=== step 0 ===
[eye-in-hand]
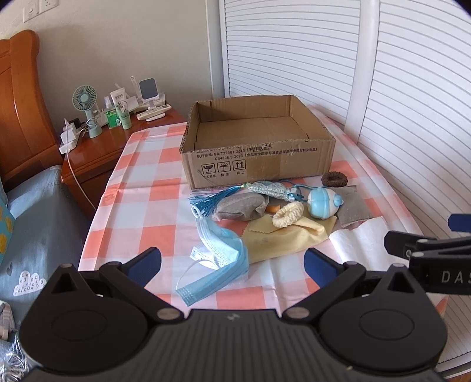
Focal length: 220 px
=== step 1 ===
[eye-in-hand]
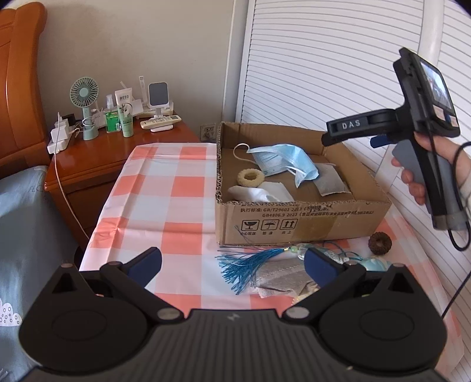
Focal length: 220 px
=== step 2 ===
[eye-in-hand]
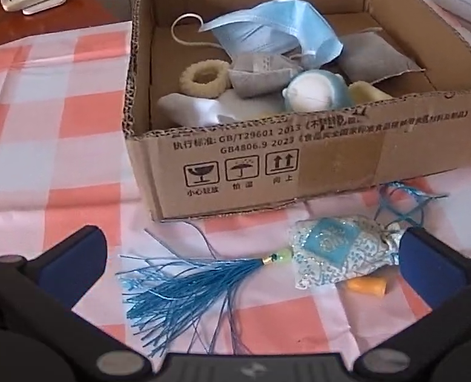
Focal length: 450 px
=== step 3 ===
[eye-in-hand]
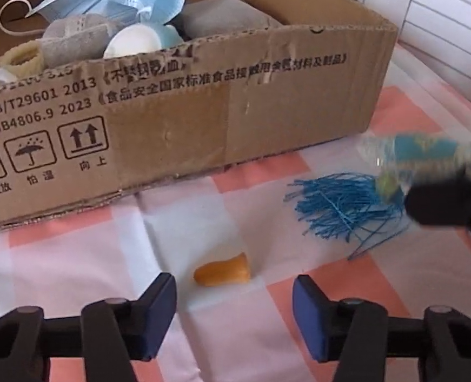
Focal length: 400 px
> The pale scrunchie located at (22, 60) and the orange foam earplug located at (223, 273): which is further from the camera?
The pale scrunchie.
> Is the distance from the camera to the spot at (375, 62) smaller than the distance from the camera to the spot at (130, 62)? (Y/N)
N.
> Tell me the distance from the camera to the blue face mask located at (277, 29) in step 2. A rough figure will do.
0.38 m.
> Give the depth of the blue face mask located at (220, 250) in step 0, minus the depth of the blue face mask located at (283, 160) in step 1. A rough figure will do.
-0.15 m.
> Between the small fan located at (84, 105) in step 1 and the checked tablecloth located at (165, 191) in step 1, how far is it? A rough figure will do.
0.50 m.
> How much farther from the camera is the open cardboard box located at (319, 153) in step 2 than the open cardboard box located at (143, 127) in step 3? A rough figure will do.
0.10 m.
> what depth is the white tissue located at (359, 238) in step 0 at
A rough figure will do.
0.27 m.
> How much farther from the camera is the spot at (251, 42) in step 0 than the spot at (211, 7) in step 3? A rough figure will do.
0.46 m.
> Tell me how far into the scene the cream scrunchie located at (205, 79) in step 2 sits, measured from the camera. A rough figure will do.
0.36 m.
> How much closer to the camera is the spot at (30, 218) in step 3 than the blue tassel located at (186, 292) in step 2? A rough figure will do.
0.08 m.
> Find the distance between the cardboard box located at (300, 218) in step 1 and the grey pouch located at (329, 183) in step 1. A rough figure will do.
0.13 m.
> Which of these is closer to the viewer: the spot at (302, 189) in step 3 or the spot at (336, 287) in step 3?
The spot at (336, 287) in step 3.
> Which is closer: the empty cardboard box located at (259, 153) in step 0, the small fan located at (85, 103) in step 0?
The empty cardboard box.
